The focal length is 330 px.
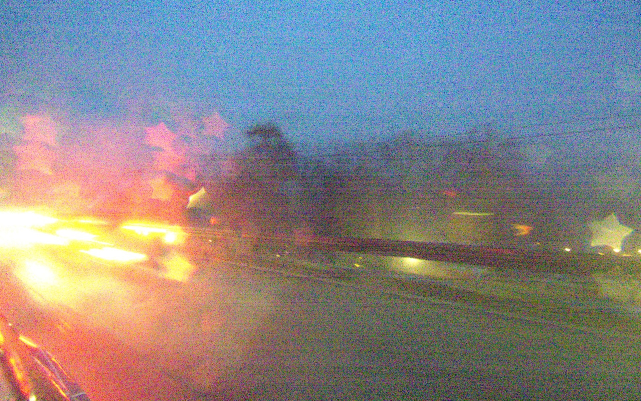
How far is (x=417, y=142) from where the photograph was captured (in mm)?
50302

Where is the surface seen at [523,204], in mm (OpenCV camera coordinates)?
(26240, 625, 42030)

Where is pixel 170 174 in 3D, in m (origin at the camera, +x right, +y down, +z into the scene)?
(-26.54, -4.39, 61.07)

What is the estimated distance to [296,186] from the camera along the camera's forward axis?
111 ft

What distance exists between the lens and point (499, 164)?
50.9 meters

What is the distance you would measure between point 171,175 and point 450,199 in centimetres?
4783

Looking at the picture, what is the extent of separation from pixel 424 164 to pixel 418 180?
491 cm

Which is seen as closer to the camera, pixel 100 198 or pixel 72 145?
pixel 72 145

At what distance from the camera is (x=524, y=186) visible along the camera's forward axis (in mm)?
43199

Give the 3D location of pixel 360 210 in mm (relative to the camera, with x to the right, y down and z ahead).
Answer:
(6279, 1495, 46354)

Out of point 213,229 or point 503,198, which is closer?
point 213,229

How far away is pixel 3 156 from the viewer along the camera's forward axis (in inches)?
139

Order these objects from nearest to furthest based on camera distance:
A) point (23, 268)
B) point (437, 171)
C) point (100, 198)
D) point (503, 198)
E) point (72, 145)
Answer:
1. point (72, 145)
2. point (23, 268)
3. point (503, 198)
4. point (100, 198)
5. point (437, 171)

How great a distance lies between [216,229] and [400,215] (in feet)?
128

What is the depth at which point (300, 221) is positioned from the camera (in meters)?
34.4

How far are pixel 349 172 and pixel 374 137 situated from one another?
24.2 ft

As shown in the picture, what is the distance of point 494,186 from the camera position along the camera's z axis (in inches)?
1806

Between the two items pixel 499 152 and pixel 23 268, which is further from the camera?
pixel 499 152

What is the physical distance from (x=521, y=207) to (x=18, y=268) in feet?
163

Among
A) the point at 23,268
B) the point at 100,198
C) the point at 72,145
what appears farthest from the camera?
the point at 100,198

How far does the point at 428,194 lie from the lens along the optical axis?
189ft

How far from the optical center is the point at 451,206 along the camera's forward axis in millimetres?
46044

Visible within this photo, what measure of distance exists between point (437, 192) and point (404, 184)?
609cm
